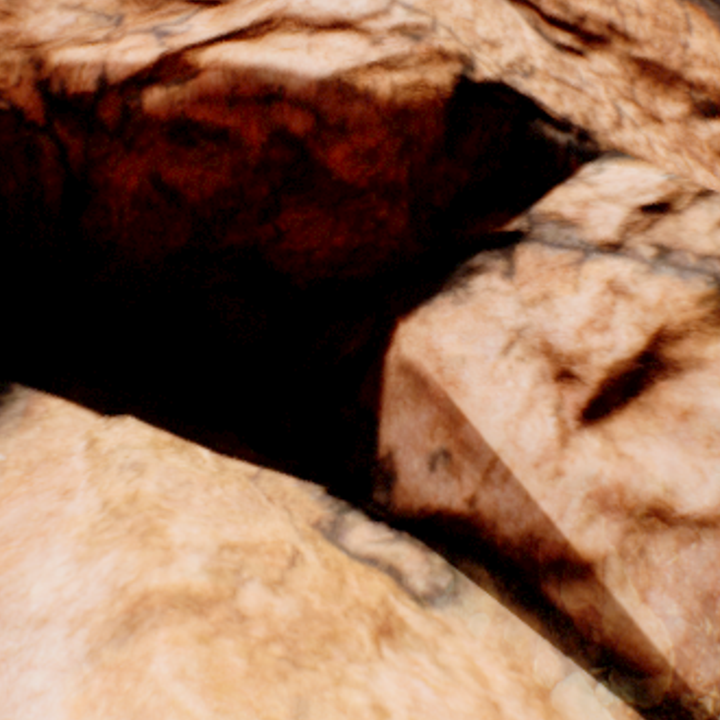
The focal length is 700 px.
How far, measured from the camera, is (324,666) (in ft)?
11.1

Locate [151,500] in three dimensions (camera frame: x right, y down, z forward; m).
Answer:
(-1.22, 0.78, 4.17)

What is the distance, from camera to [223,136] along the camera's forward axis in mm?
5014

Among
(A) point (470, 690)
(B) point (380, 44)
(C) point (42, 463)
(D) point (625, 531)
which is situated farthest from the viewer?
(B) point (380, 44)

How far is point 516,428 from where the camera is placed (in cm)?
437

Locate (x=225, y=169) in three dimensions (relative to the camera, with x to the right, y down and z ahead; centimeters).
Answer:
(-102, -145, 505)

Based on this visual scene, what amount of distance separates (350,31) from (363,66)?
45 cm

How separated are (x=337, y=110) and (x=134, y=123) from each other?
1.64 meters

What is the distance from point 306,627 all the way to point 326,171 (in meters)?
2.97

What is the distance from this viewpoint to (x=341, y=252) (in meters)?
5.27

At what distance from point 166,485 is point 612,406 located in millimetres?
2681

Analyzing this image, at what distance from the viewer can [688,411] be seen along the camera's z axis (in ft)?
13.7

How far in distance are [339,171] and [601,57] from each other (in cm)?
345

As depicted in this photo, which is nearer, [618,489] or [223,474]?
[618,489]

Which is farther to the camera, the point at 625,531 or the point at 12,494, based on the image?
the point at 12,494

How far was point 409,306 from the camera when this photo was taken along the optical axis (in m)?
5.07

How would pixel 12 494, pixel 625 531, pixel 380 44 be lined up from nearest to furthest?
pixel 625 531 < pixel 12 494 < pixel 380 44

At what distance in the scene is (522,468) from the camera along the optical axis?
4.26 m

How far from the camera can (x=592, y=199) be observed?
17.3ft

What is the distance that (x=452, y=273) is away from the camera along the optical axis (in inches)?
202

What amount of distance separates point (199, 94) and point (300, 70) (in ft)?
2.65

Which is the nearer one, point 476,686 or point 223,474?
point 476,686

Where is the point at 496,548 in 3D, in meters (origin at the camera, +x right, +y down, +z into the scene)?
(0.76, 1.03, 4.35)
